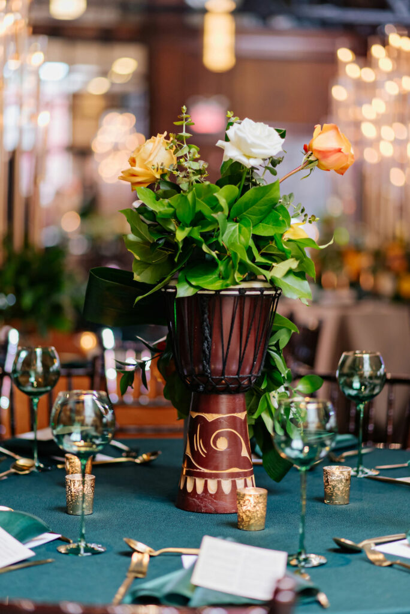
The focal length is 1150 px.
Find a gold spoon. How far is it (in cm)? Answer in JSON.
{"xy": [156, 553], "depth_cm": 163.3}
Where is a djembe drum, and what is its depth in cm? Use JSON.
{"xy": [219, 387], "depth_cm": 191.9}
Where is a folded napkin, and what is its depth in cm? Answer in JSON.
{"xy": [198, 595], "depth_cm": 145.8}
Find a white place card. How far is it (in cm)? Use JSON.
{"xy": [238, 568], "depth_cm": 151.2}
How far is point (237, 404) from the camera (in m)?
1.943
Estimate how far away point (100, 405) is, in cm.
166.4
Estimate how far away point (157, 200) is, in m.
1.895
